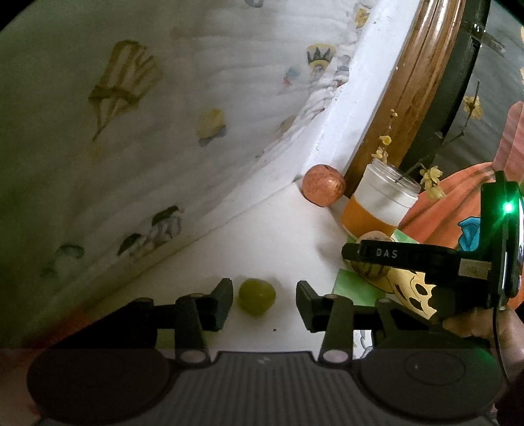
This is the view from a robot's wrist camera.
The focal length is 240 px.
If I nudge the jar closer to the small green grape at (x=257, y=295), which way does it travel in the photo, left or right? -> Left.
Pulled directly away from the camera, would the small green grape at (x=257, y=295) lead the way ahead of the jar? -> No.
A helper must lay a rope straight from the camera to one object. Which requires the shortest rope, the small green grape at (x=257, y=295) or the jar? -> The small green grape.
Moving the jar the greatest distance sideways to touch a side border, which border, left or right, would it touch? -> Left.
